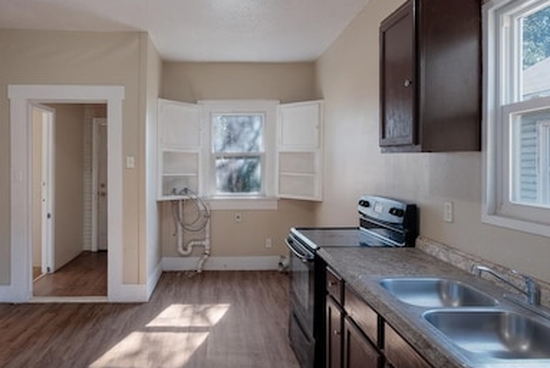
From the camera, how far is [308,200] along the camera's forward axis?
4.92 m

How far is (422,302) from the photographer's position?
1879 millimetres

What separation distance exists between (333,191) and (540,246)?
2.64m

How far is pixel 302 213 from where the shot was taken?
5.17 metres

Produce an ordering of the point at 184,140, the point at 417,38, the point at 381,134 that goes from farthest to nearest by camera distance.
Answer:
the point at 184,140 → the point at 381,134 → the point at 417,38

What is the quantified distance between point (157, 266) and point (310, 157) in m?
2.24

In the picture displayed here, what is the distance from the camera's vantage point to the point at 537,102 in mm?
1712

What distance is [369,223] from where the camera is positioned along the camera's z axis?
3.03 meters

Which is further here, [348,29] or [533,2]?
[348,29]

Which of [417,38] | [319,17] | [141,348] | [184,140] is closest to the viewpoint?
[417,38]

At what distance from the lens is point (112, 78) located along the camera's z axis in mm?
3686

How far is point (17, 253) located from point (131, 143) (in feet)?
5.10

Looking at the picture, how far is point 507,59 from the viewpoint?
1898 mm

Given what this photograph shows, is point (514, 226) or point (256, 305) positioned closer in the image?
point (514, 226)

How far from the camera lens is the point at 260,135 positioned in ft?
16.8

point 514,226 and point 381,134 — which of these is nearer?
point 514,226

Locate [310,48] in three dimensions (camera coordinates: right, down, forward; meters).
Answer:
(0.38, -1.53, 4.45)

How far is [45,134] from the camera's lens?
4.34m

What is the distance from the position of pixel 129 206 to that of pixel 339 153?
7.09 ft

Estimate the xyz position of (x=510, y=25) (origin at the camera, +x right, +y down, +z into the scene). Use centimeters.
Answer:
(104, -72, 189)

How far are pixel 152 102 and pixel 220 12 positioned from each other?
4.22ft

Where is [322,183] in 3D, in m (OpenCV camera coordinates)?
(0.51, -0.02, 4.62)

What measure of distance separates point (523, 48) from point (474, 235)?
34.1 inches
